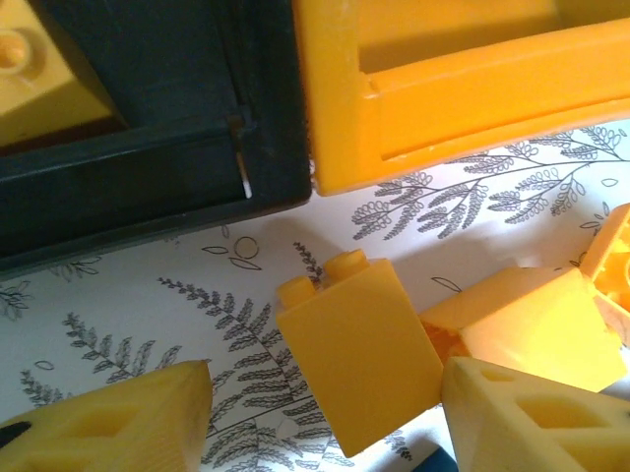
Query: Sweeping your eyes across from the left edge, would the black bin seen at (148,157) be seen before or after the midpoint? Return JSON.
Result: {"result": "before"}
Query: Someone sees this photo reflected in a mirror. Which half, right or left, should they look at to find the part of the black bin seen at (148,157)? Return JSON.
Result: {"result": "right"}
